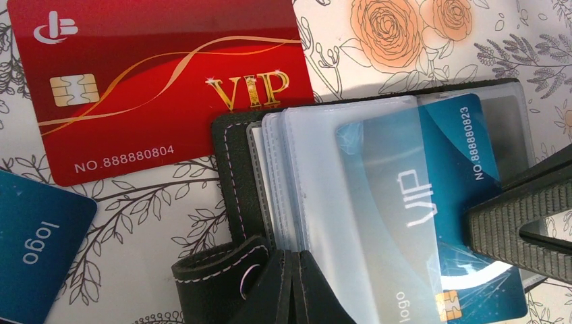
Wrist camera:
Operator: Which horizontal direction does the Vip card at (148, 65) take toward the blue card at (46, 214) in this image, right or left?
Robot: left
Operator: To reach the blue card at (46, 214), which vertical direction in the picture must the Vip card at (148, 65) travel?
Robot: down
